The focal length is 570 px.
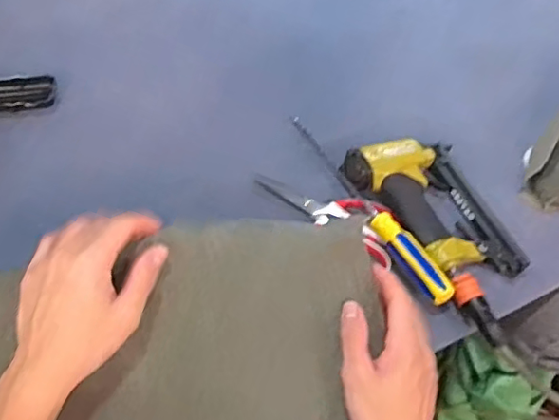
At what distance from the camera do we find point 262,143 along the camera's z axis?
74.2 centimetres

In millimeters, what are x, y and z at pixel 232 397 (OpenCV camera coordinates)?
(-43, 157, 498)

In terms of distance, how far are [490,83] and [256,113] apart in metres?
0.323

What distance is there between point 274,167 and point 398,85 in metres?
0.215

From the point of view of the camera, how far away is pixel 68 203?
0.671m

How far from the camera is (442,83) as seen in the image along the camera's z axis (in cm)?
81.0

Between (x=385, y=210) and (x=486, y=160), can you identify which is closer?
(x=385, y=210)

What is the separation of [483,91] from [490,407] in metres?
0.419

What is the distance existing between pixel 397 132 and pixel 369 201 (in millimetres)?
130

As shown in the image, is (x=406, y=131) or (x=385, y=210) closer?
(x=385, y=210)

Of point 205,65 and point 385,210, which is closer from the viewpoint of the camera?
point 385,210

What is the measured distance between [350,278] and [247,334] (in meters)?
0.115

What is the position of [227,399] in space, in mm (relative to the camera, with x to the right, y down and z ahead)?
(-47, 158, 496)

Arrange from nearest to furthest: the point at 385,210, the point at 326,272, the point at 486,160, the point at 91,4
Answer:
1. the point at 326,272
2. the point at 385,210
3. the point at 486,160
4. the point at 91,4

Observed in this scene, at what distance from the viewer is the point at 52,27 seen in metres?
0.805

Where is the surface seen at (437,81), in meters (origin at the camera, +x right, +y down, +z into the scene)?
(0.214, -0.181, 0.811)

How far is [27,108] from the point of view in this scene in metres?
0.714

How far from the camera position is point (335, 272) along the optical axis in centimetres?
55.2

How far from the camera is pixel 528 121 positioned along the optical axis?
783mm

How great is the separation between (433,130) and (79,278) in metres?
0.518

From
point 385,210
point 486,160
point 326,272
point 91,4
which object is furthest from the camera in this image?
point 91,4

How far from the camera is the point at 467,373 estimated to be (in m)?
0.824

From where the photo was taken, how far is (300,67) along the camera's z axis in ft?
2.606
